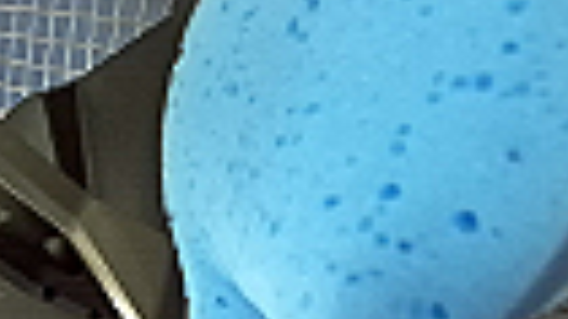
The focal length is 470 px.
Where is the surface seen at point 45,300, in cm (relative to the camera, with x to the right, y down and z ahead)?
(-14.3, 8.5, 27.8)

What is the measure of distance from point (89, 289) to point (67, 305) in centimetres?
1.5

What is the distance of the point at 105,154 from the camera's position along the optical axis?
529mm

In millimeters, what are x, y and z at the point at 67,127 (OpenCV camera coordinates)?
(-248, -37, 526)

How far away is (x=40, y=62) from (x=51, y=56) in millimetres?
28

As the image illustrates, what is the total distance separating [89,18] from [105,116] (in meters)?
0.34

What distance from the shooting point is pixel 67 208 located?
0.29 m

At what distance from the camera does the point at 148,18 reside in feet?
2.44

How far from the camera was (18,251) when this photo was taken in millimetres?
276

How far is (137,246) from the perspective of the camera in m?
0.32

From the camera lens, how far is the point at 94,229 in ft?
0.97

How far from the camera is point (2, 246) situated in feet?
0.88

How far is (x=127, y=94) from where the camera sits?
0.53 metres

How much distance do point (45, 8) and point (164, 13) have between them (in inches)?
10.26

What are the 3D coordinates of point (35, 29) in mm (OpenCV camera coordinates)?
(-457, -239, 830)

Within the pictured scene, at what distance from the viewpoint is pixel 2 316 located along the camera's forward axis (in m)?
0.29
